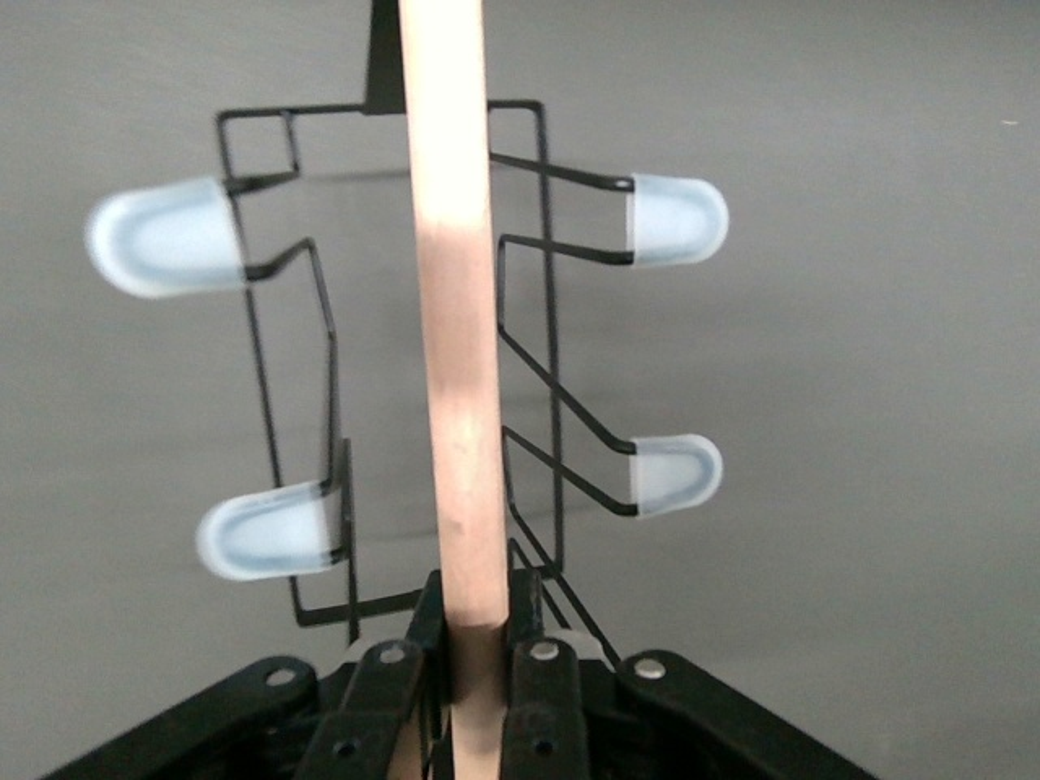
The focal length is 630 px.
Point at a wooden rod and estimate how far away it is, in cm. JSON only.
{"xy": [442, 33], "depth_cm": 10.3}
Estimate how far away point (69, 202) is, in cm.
35.0
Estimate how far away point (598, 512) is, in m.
0.475
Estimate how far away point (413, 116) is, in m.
0.109
